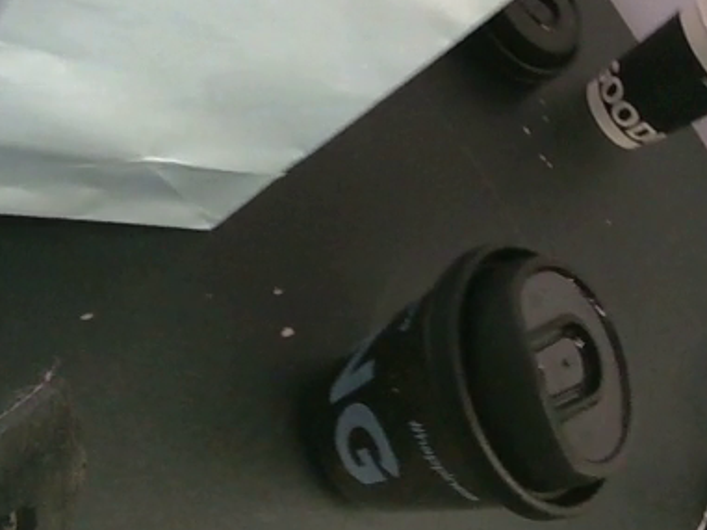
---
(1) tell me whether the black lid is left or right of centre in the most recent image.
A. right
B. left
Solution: A. right
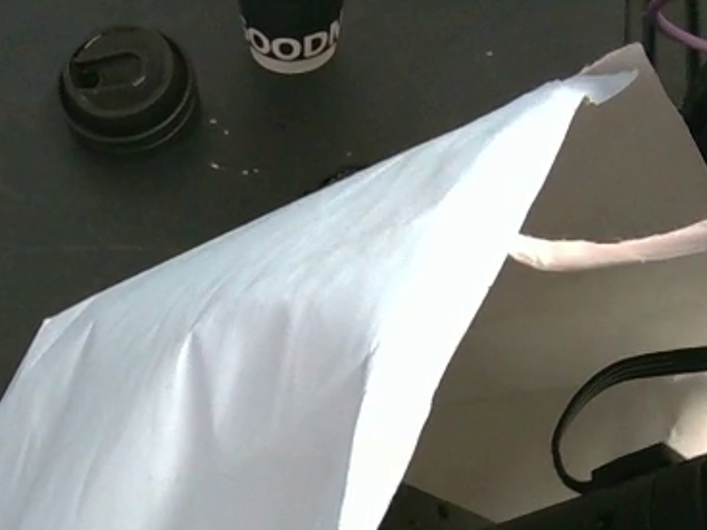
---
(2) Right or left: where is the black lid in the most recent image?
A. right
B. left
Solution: B. left
